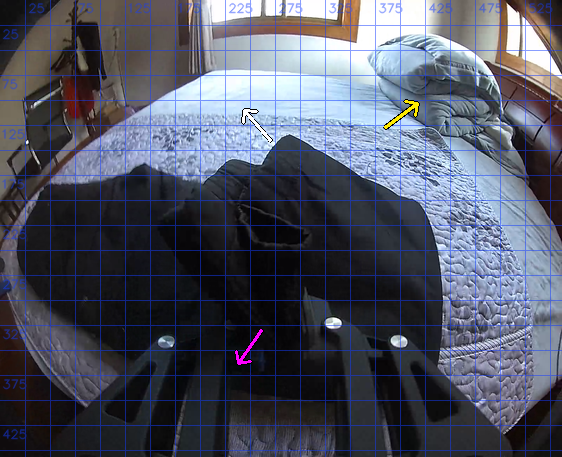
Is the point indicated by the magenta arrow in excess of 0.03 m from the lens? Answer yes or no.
Yes.
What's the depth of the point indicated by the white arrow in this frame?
The point indicated by the white arrow appears at a camera distance of 0.651 m.
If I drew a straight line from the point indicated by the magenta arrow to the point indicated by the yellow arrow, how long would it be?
The direct distance between the point indicated by the magenta arrow and the point indicated by the yellow arrow works out to 1.021 m.
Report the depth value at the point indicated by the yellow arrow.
The point indicated by the yellow arrow lies at roughly 0.665 m from the camera.
